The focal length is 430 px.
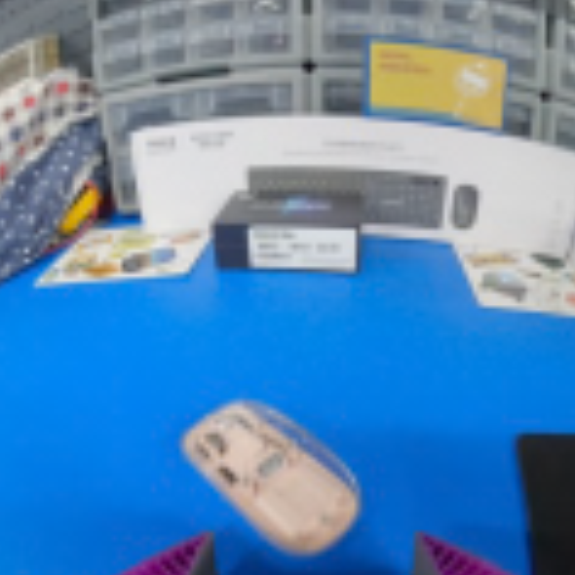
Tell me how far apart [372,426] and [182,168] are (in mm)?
376

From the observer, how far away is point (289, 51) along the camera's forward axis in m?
0.459

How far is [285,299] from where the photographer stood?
0.390 metres

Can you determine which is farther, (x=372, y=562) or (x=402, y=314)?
(x=402, y=314)

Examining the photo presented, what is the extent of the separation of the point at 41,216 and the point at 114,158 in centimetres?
13.3

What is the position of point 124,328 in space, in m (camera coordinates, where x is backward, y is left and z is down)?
(-0.367, 0.148, 0.033)

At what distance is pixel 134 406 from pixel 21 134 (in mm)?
457

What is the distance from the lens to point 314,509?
0.187m

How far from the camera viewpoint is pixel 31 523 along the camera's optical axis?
0.641 feet

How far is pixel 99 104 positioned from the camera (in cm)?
51.9

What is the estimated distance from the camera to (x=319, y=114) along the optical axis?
1.613 feet

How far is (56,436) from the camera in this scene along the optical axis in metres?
0.258

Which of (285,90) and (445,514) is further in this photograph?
(285,90)

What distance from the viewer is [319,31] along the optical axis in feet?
1.446

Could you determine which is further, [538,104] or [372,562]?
[538,104]

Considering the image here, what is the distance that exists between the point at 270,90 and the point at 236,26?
100mm

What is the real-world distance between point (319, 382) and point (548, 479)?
169 mm

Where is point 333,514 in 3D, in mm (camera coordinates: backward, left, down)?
(-186, -22, 109)

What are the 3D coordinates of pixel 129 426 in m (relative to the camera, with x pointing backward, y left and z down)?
(-0.265, 0.109, 0.090)

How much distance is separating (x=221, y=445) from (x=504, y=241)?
408mm

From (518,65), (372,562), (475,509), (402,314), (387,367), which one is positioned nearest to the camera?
(372,562)

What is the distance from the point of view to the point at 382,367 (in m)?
0.303

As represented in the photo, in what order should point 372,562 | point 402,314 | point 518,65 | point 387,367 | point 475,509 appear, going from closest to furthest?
point 372,562 → point 475,509 → point 387,367 → point 402,314 → point 518,65
